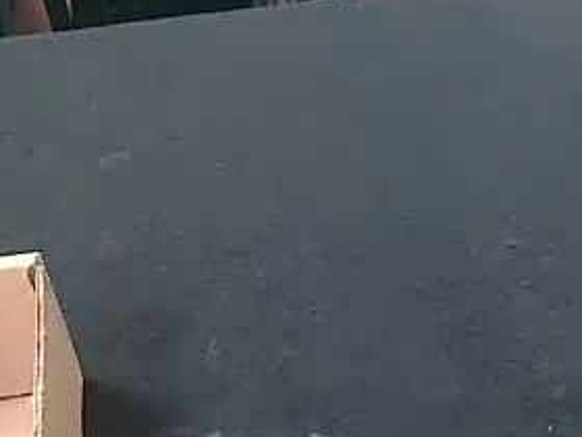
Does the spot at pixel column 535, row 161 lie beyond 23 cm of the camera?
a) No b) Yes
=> b) Yes
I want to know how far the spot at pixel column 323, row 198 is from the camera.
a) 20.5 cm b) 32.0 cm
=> b) 32.0 cm
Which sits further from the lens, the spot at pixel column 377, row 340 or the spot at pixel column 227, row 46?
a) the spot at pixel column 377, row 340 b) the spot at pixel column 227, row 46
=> b) the spot at pixel column 227, row 46
